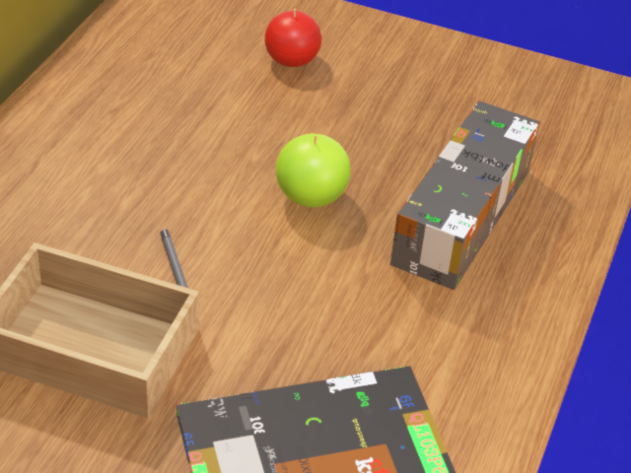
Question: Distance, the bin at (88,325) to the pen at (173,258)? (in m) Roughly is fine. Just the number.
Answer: 0.1

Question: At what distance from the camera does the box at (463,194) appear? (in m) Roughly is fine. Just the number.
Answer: 1.3

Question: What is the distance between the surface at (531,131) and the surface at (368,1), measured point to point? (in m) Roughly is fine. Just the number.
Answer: 1.5

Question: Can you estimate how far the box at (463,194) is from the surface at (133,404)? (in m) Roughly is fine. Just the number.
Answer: 0.4

